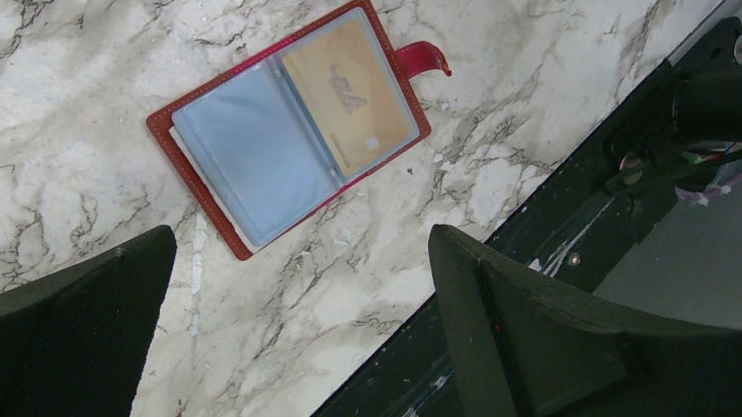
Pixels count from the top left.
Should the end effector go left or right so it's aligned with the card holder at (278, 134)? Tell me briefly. That's left.
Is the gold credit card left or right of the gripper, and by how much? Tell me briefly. Best guess: 1.6 cm to the right.
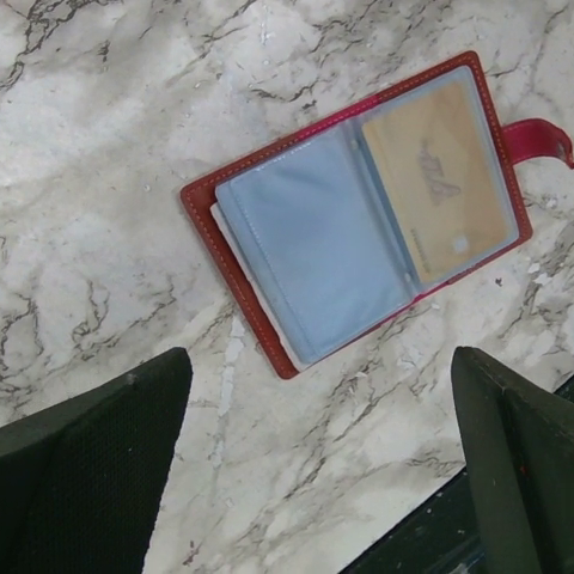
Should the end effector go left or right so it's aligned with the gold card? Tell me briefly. That's right.
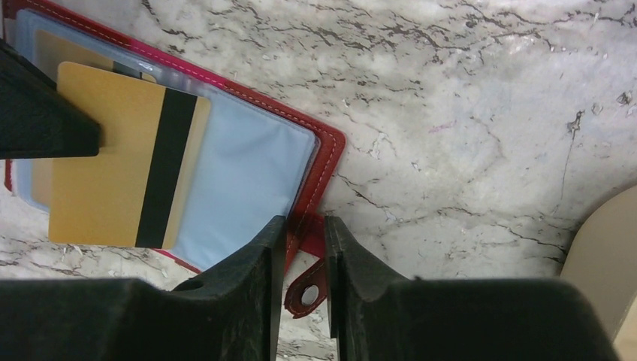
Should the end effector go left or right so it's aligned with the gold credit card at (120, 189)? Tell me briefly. That's left.
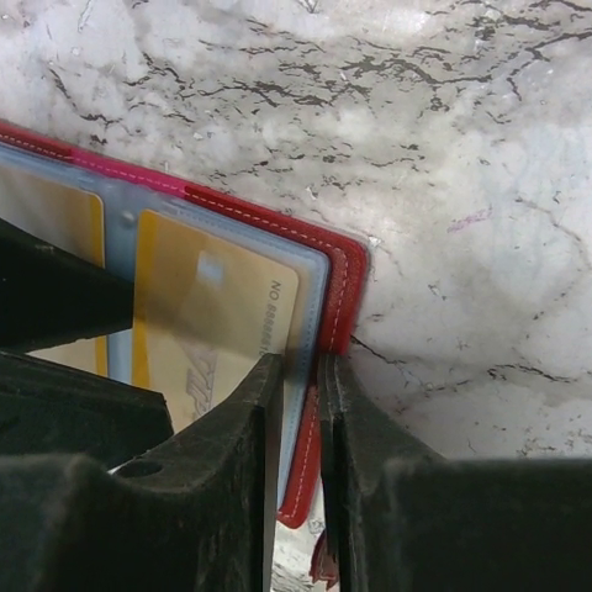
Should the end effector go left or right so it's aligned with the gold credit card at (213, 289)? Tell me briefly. That's left.
